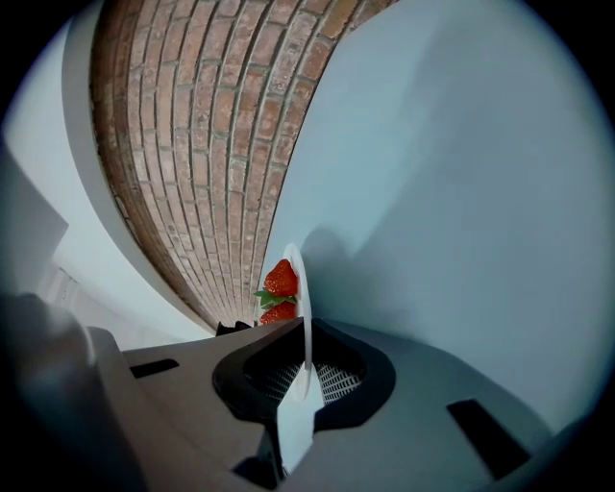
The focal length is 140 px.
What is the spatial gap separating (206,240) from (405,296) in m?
0.73

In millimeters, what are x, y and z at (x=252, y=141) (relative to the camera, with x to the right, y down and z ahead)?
(-151, -283, 328)

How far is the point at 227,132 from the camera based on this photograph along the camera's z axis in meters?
0.29

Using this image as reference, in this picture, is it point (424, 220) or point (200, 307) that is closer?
point (424, 220)

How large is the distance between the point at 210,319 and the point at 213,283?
1332 mm

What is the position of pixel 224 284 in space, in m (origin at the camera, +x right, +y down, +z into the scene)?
(-0.592, 0.277, 0.922)

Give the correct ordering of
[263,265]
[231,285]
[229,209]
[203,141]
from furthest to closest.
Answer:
[231,285] → [263,265] → [229,209] → [203,141]

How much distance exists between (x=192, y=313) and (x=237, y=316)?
553 millimetres

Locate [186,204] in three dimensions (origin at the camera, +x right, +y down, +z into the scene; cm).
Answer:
(-44.2, -15.2, 42.7)

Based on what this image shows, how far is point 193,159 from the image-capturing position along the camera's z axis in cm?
32.2

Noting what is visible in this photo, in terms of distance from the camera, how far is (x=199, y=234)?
547mm

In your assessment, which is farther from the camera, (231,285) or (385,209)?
(231,285)

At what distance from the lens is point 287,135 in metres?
0.33

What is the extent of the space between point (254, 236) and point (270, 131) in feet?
1.37

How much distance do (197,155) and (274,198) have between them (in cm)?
27.9

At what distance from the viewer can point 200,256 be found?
2.143 ft

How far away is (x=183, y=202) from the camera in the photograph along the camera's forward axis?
0.42m

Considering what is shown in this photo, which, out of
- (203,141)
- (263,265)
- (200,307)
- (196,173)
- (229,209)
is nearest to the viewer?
(203,141)

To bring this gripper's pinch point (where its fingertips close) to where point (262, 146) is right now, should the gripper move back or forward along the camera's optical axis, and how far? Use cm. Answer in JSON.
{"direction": "forward", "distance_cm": 23.8}

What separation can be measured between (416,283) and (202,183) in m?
0.56

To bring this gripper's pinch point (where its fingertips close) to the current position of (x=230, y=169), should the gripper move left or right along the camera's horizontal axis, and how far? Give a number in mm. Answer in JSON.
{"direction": "left", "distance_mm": 228}

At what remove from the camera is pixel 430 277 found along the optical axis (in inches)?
1.90

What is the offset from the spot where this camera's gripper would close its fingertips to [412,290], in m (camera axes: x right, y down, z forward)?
(0.053, -0.033, -0.052)

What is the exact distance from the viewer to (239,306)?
4.240ft

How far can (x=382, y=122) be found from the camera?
75 mm

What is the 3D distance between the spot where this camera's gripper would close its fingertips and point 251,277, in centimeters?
85.7

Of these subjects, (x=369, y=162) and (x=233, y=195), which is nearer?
(x=369, y=162)
